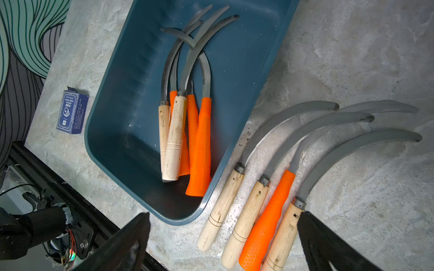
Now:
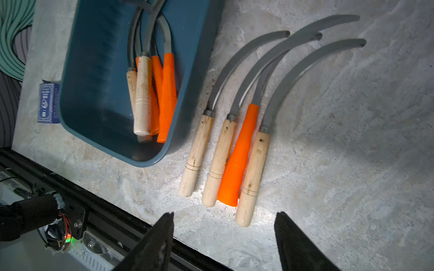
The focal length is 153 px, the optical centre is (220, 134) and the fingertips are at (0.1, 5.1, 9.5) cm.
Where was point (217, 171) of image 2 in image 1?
[242, 235]
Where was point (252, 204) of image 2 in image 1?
out of view
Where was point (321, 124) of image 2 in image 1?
[360, 211]
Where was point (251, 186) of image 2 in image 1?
[278, 262]
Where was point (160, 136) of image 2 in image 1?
[190, 189]
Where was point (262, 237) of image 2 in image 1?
out of view
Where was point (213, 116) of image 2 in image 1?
[244, 173]
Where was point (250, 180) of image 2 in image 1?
[278, 255]
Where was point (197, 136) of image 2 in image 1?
[225, 192]
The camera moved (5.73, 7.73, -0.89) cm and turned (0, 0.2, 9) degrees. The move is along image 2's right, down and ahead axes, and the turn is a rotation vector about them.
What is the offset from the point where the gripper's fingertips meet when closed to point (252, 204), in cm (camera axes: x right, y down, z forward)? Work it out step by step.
Same point in image 1: out of view, so can't triangulate
Estimated depth: about 21.3 cm
Right of the camera: about 4.4 cm
Down from the camera: about 9.2 cm
Offset = (right, down, depth) - fingertips = (4.4, 9.2, 21.3) - (0.1, 5.1, 9.5) = (4.3, 4.1, 11.8) cm
Between the fingers? no
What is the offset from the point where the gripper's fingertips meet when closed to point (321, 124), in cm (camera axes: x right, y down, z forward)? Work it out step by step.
Same point in image 1: (360, 211)
Lens distortion: small, but non-square pixels can throw off triangulation
Estimated depth: about 21.0 cm
Right of the camera: about 13.8 cm
Down from the camera: about -1.2 cm
Offset = (right, down, depth) - fingertips = (13.8, -1.2, 21.0) - (0.1, 5.1, 9.5) = (13.7, -6.3, 11.5) cm
Between the fingers? no
